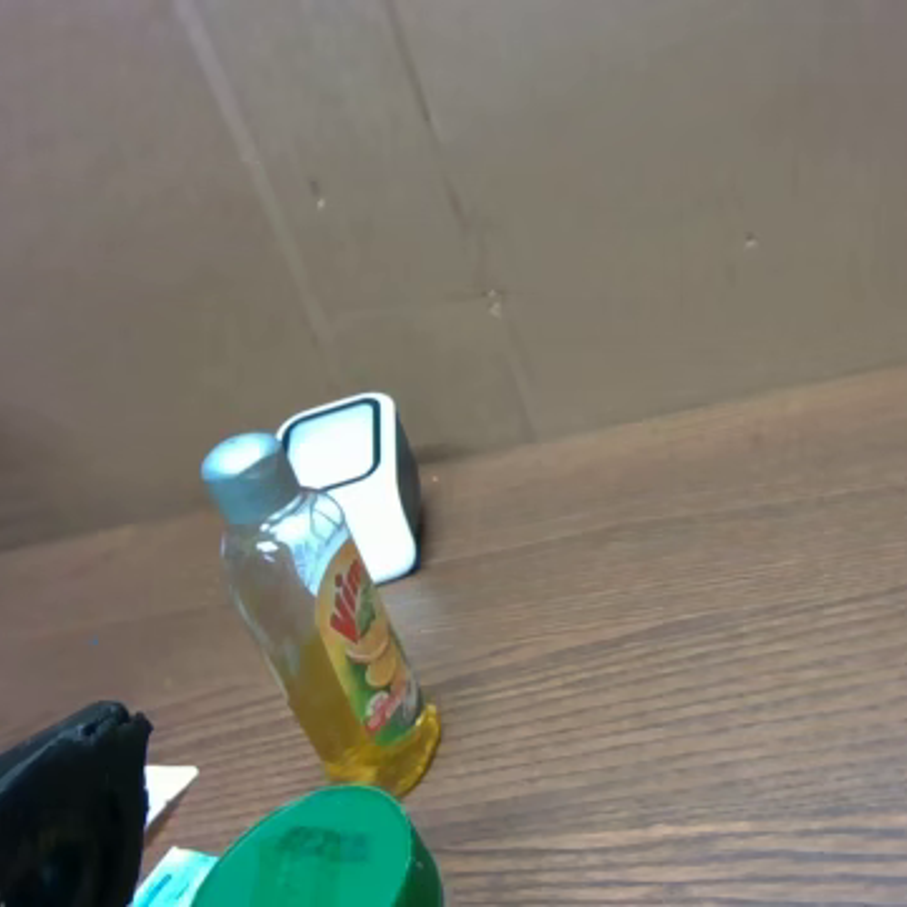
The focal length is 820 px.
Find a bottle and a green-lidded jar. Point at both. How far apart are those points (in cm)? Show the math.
Bottle: pixel (306, 593), depth ~ 31.5 cm
Green-lidded jar: pixel (333, 855), depth ~ 22.6 cm
Difference across the image ~ 6.8 cm
Depth difference = 31.5 - 22.6 = 8.9 cm
Distance = sqrt(difference across the image**2 + depth difference**2) = sqrt(6.8**2 + 8.9**2) = 11.2 cm
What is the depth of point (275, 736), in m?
0.414
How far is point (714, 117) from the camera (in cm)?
53.6
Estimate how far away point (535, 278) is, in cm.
60.1
